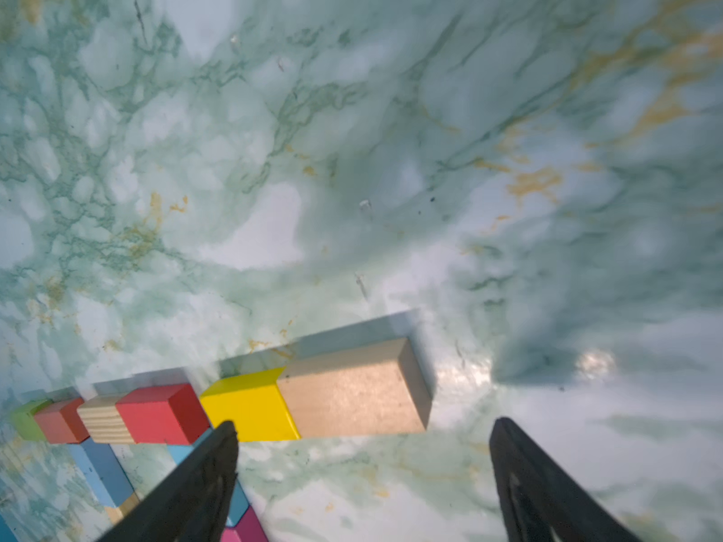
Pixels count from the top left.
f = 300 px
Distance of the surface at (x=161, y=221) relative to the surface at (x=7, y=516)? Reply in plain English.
The surface at (x=161, y=221) lies at a distance from the surface at (x=7, y=516) of about 70.4 cm.
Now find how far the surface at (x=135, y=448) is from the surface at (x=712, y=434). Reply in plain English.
In the real scene, the surface at (x=712, y=434) and the surface at (x=135, y=448) are separated by 32.2 cm, point to point.
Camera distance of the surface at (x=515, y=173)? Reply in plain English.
The surface at (x=515, y=173) lies at roughly 8.7 cm from the camera.
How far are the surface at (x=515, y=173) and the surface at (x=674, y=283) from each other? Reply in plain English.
The real-world distance between the surface at (x=515, y=173) and the surface at (x=674, y=283) is approximately 4.9 cm.
